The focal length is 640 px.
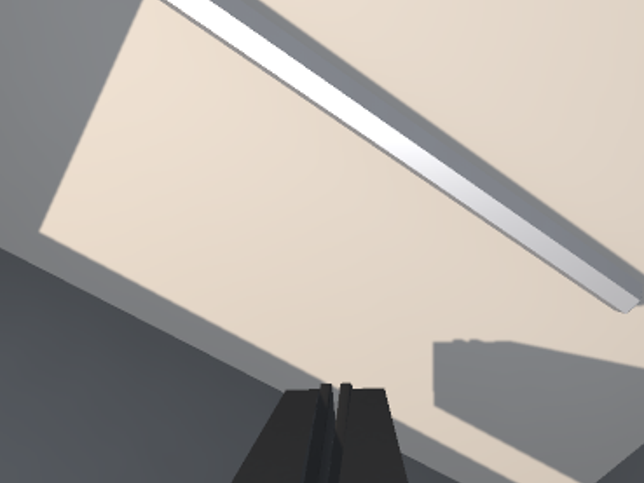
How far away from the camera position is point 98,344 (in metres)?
0.101

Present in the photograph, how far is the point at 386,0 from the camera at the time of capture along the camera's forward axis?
0.079m

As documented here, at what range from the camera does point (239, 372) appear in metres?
0.111

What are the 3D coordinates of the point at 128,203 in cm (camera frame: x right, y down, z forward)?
(-2.8, -0.6, 9.8)

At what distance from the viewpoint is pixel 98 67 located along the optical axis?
0.291 feet

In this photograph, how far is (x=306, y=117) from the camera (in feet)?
0.287

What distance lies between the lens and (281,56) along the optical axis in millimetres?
79

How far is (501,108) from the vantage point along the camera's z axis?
0.271 feet

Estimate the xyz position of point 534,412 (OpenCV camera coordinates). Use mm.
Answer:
(36, 29, 107)

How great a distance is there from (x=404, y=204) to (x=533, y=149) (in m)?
0.020

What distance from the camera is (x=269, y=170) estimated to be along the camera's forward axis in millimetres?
92
